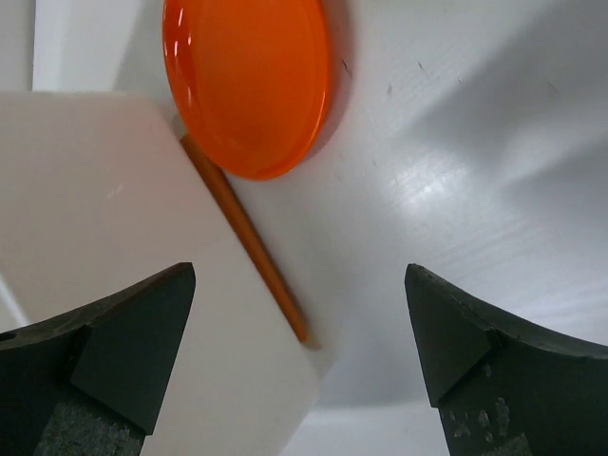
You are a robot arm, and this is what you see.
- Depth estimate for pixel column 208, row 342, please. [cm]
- 24.7 centimetres
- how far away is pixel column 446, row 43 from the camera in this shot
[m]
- 0.171 metres
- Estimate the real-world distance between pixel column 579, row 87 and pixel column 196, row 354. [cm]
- 24.5 centimetres
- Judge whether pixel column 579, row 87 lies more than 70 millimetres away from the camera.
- yes
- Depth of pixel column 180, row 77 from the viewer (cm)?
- 28.0 centimetres
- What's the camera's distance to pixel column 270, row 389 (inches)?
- 10.4 inches
